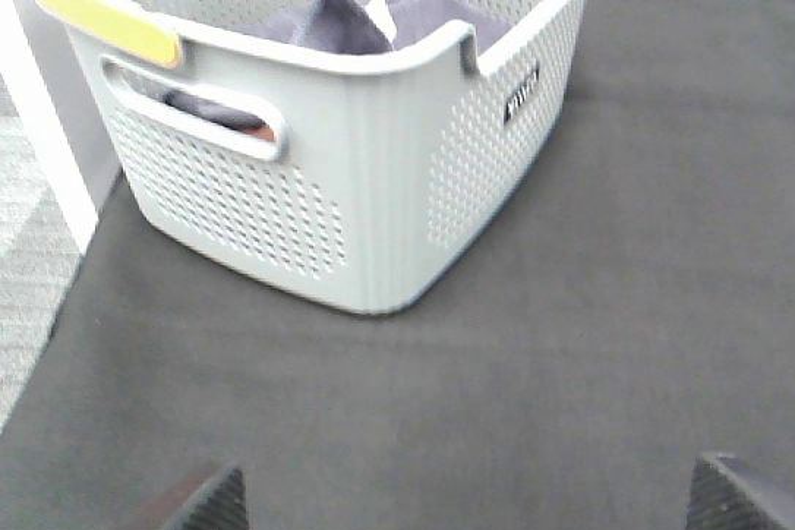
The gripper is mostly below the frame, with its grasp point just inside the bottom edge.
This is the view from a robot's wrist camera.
- up-down alignment to the grey perforated basket @ (401, 147), tool frame: up by 2.1 cm
- L/R offset from the gripper to the grey perforated basket @ (401, 147): left by 3.0 cm
